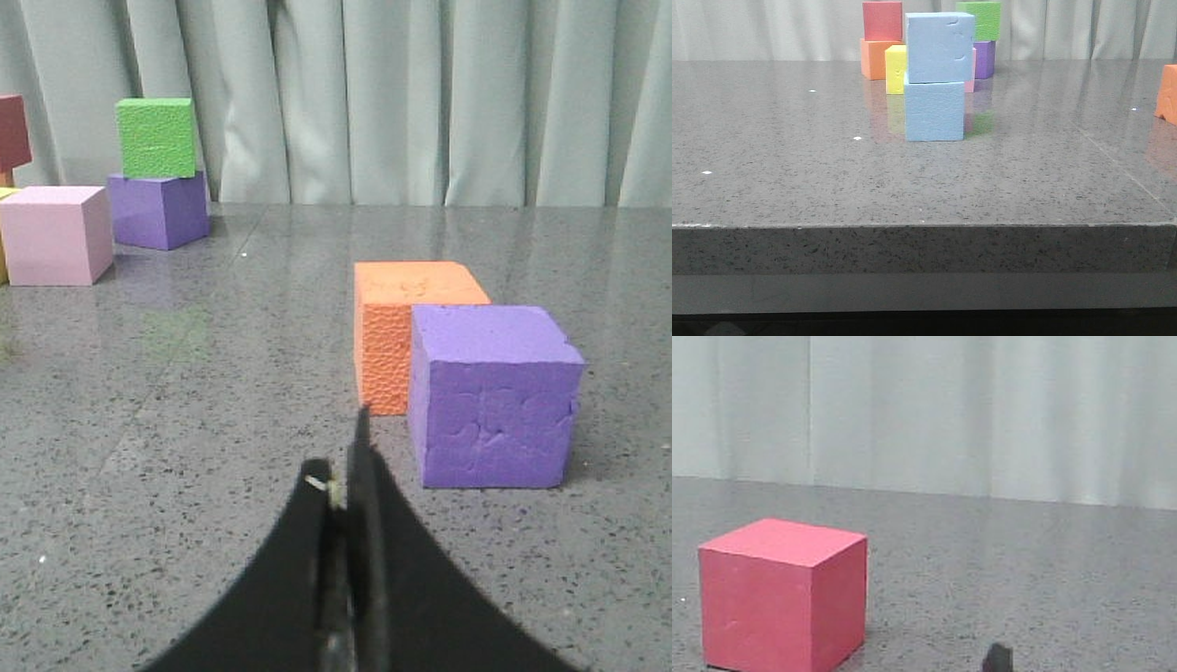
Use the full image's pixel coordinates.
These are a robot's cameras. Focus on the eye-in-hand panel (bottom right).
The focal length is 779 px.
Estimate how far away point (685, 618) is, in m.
0.441
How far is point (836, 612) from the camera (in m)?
0.382
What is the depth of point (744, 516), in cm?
66.2
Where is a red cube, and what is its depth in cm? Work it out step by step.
Location: (782, 599)
Opposite edges: (701, 602), (865, 602)
Size in the image = 865 - 701 = 164 px
Real size ≈ 8.0 cm
Depth = focal length * real size / size in the image = 779 * 8.0 / 164 = 38.0 cm
